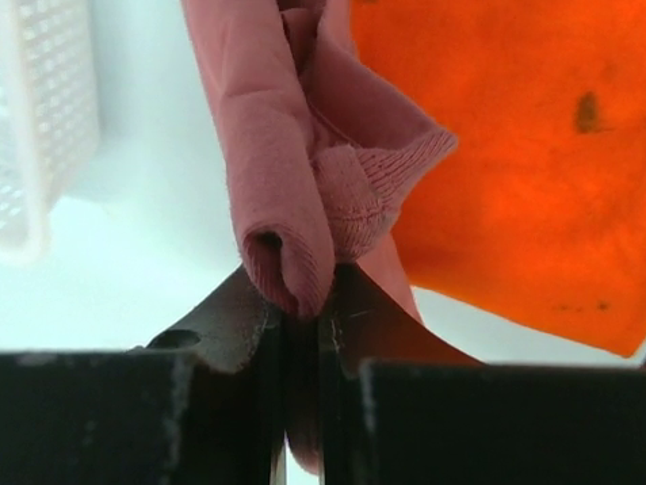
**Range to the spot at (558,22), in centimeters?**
Around 24.0cm.

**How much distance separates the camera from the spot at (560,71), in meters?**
Around 0.251m.

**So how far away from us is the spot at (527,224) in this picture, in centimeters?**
Around 29.5cm.

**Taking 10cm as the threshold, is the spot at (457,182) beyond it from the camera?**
Yes.

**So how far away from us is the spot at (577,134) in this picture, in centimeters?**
Around 26.4cm.

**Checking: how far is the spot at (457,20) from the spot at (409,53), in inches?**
Around 1.0in.

